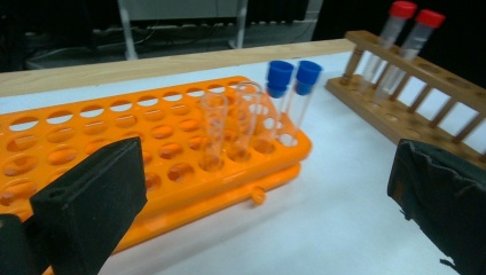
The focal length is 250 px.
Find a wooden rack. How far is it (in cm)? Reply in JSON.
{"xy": [393, 117], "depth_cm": 31.5}
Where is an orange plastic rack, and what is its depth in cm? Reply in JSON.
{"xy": [51, 135], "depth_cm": 18.1}
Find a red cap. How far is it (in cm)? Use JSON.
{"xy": [429, 18], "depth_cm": 25.1}
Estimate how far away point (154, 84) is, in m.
0.328
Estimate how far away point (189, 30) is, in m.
2.042
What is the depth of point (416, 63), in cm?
26.9
